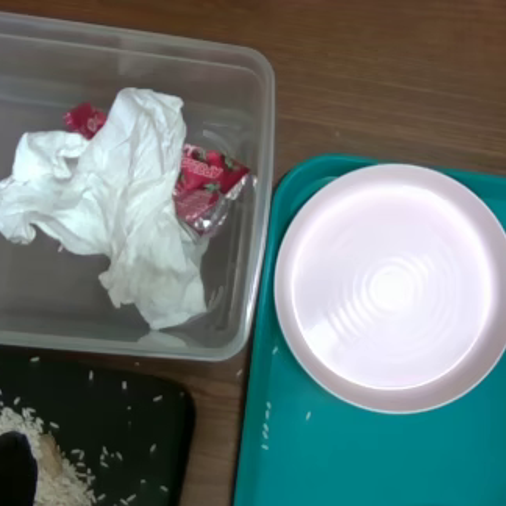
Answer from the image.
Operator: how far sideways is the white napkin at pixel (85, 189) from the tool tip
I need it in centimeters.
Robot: left by 13.3cm
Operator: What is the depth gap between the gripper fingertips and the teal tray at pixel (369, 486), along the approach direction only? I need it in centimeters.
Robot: around 20.8cm
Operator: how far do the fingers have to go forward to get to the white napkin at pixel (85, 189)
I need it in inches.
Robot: around 10.5in
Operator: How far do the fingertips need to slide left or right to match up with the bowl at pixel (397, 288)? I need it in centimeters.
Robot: right by 9.2cm
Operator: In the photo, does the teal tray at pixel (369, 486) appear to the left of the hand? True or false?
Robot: false
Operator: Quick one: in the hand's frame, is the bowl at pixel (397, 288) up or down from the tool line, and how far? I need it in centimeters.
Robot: down by 10.6cm
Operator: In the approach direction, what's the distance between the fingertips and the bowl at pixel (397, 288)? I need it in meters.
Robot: around 0.284m
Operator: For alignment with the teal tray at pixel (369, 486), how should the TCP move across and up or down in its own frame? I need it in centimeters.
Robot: right by 6.9cm and down by 23.8cm
